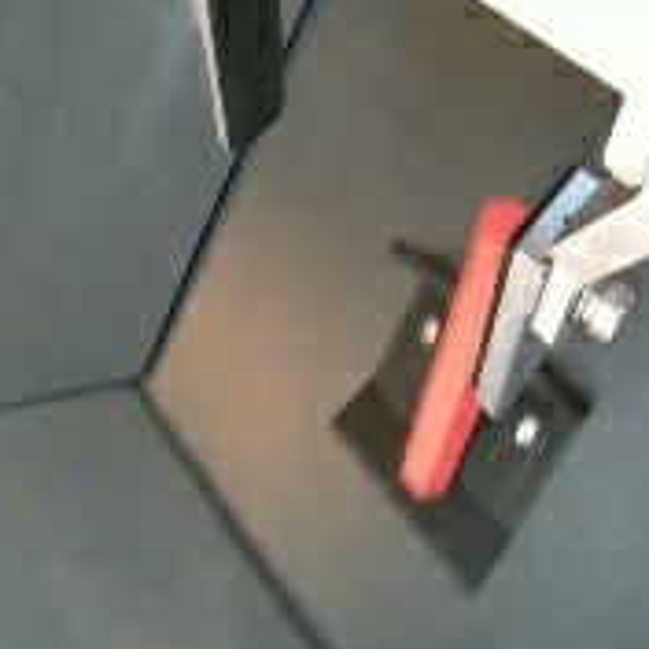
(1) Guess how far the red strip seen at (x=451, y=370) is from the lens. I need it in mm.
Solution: Around 295 millimetres
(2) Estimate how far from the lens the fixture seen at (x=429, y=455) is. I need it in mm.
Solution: Around 333 millimetres
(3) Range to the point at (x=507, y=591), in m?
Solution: Around 0.36 metres
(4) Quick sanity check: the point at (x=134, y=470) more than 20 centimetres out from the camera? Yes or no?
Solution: Yes
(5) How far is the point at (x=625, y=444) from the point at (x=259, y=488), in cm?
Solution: Around 26 centimetres
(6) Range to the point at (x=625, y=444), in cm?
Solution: Around 33 centimetres
